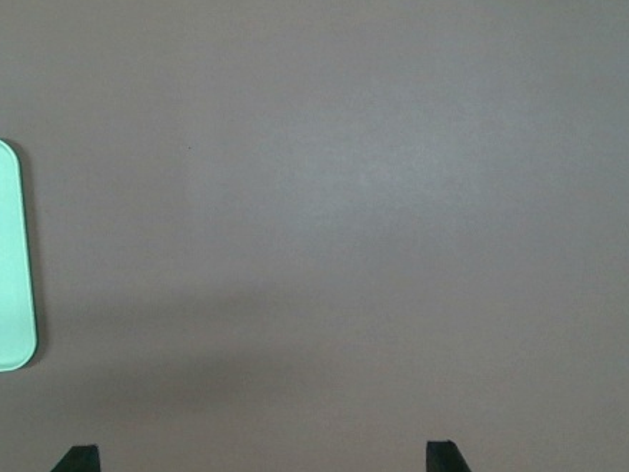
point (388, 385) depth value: 63.8 cm
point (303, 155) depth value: 62.6 cm
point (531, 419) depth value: 64.5 cm
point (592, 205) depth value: 63.9 cm
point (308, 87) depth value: 62.4 cm
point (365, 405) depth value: 63.7 cm
